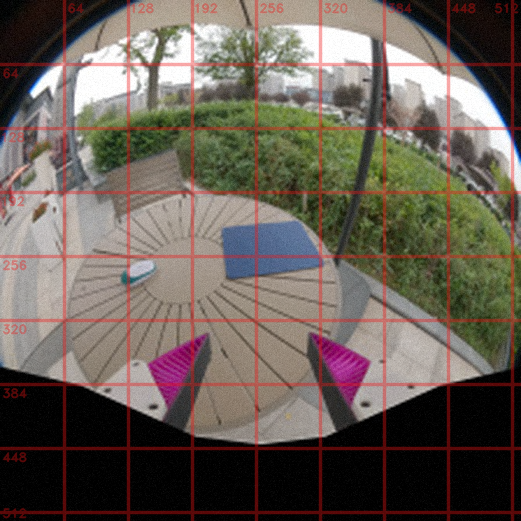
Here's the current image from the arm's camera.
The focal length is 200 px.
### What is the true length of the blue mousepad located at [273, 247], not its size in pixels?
Approx. 25.9 centimetres

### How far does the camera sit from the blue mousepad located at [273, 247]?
Approx. 55.9 centimetres

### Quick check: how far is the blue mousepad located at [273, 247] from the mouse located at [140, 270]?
Approx. 35.8 centimetres

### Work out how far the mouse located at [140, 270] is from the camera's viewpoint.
Approx. 44.4 centimetres

